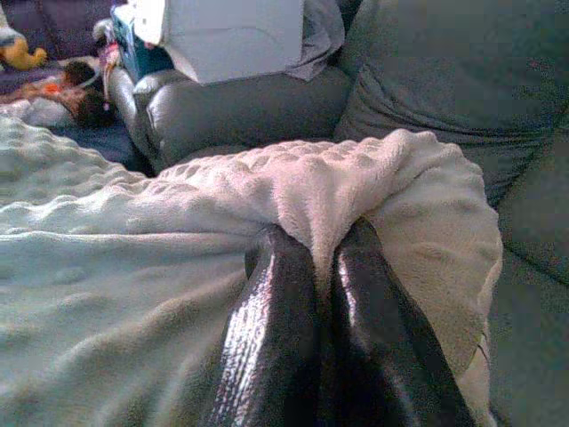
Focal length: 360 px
- Who is nearer to the camera, the spot at pixel x=242, y=98 or the spot at pixel x=202, y=329?
= spot at pixel x=202, y=329
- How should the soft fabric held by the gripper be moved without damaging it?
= It should be lifted slowly with a gentle, steady grip so that the fabric does not snag or tear.
- Find the distance between the spot at pixel x=396, y=83 and the camera. (Unit: cm) Leave out the unit.
= 86.6
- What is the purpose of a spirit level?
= A spirit level is used to check whether a surface is perfectly horizontal or vertical.
- Check whether the distance from the camera to the cover at x=293, y=192 exceeds 19 cm. Reply YES or NO.
= NO.
- distance from camera to the spot at pixel x=497, y=268? (Unit: cm) Leave out the unit.
= 11.4
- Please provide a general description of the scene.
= A dark two-fingered gripper is pinching a large, pale, textured blanket in what appears to be a living area. Grey upholstered seating stands behind it, with a pale, box-like object resting on top. Further back on the left, several less distinct items lie near a purple surface.
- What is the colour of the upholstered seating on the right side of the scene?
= Dark grey
